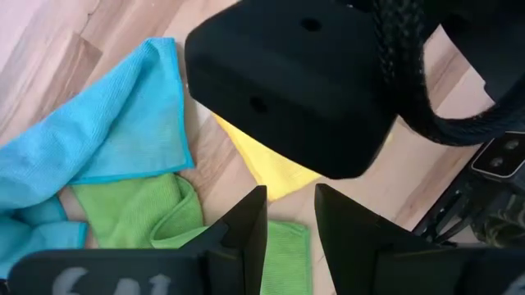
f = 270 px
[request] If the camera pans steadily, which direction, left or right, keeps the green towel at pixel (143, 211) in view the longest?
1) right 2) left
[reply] 2)
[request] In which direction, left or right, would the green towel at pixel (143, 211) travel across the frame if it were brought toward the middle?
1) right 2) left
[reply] 1)
